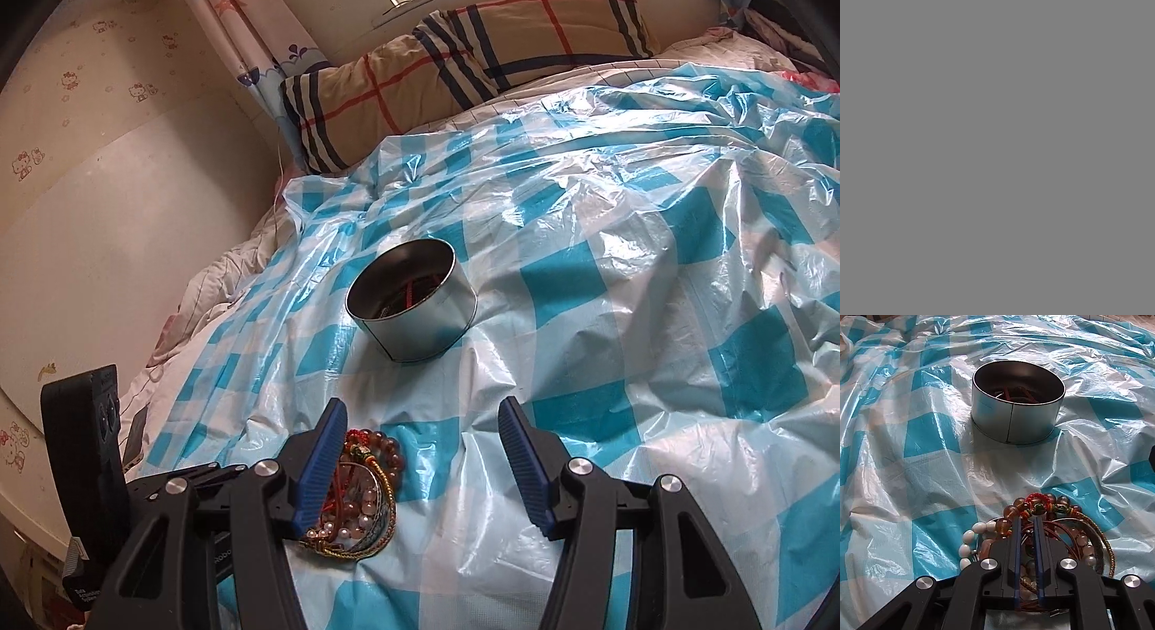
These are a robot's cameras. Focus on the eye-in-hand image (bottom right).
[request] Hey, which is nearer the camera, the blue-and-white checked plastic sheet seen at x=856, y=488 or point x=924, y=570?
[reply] point x=924, y=570
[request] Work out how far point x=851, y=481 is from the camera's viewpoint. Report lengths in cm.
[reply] approx. 16.4 centimetres
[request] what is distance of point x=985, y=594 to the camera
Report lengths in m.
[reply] approx. 0.070 metres
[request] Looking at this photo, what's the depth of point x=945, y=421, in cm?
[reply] approx. 21.3 centimetres
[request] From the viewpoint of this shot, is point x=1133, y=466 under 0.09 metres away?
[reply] no
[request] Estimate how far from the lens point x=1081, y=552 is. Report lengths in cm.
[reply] approx. 12.7 centimetres
